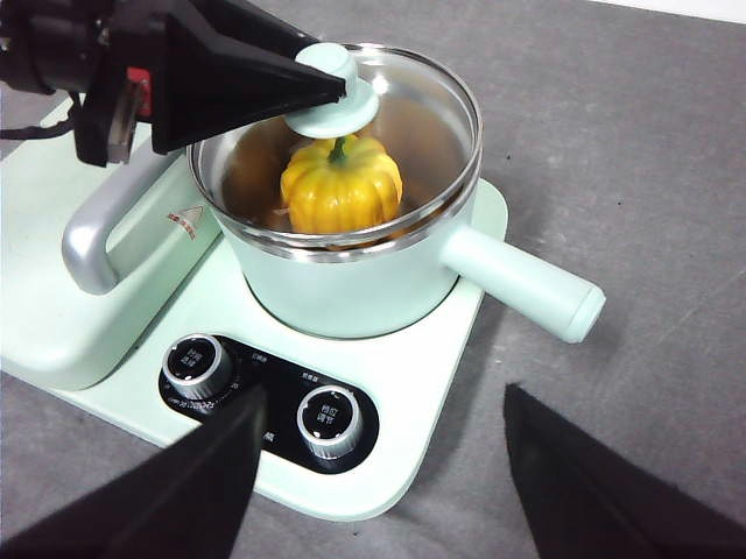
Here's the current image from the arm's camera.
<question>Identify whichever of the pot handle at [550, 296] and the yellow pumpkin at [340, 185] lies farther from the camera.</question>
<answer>yellow pumpkin</answer>
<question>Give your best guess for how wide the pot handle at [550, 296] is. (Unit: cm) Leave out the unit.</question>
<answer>2.9</answer>
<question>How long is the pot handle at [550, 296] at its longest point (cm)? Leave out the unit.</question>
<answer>8.2</answer>
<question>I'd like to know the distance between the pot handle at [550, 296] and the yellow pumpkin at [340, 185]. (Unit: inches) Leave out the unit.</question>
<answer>5.7</answer>
